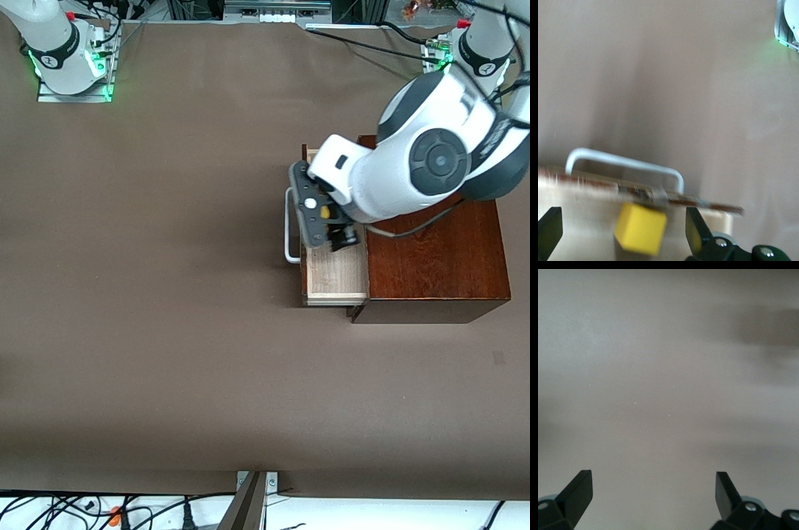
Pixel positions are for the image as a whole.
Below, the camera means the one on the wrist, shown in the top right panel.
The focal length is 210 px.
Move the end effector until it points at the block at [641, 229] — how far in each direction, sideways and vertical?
right by 0.015 metres, down by 0.069 metres
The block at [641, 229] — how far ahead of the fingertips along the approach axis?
0.097 metres
